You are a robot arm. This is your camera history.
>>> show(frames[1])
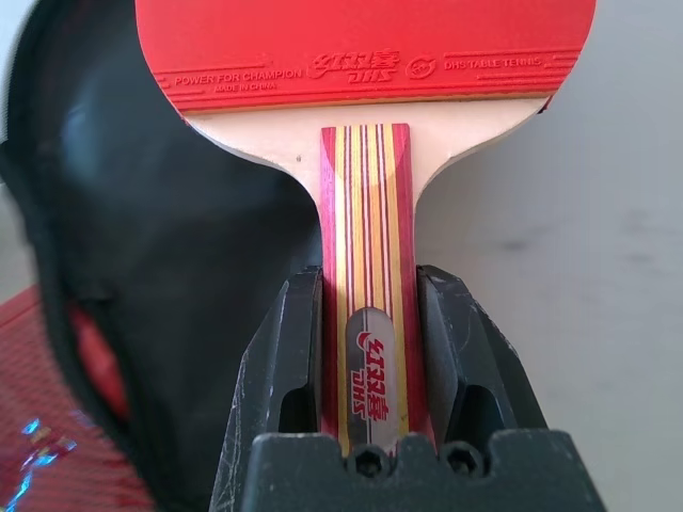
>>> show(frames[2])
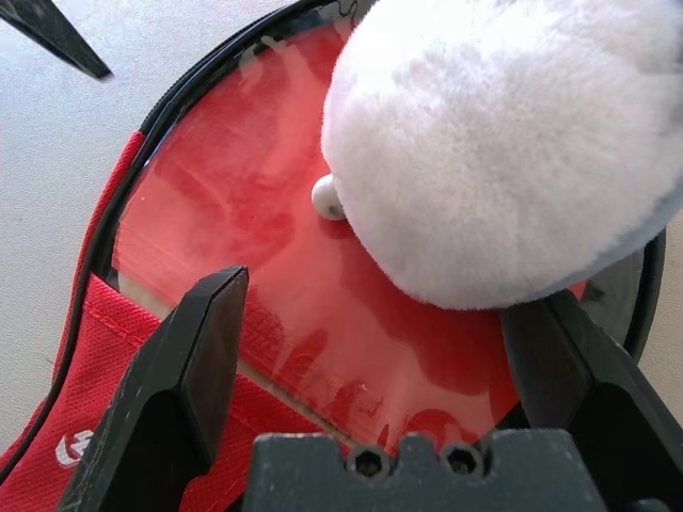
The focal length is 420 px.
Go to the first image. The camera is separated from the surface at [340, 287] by 109 mm.
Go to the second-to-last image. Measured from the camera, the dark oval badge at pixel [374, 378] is 104 mm away.
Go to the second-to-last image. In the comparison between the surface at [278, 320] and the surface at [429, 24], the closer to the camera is the surface at [278, 320].
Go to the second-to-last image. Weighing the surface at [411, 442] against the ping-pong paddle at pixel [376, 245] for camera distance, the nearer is the surface at [411, 442].
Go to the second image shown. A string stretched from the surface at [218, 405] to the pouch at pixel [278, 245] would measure 68 mm.
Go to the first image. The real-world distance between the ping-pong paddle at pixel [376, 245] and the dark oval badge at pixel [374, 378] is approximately 33 mm.
